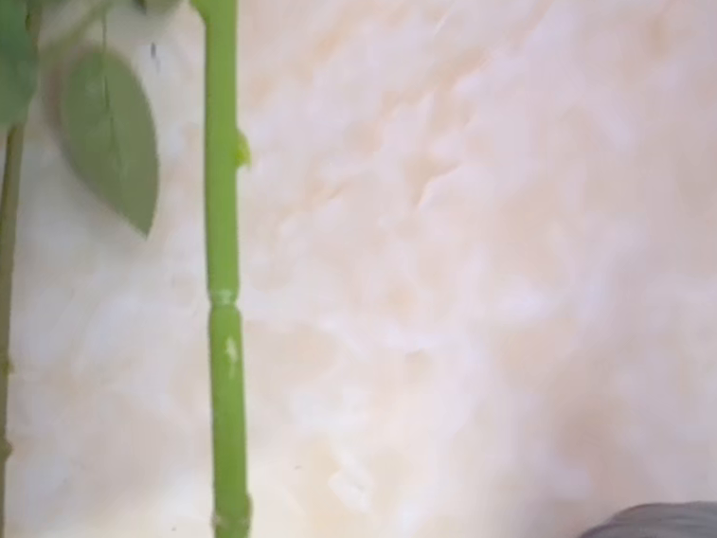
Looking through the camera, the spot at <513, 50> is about 282 millimetres away.
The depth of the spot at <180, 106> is 208 millimetres.
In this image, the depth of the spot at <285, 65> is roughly 232 millimetres.
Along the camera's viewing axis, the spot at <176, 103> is 208 millimetres out.
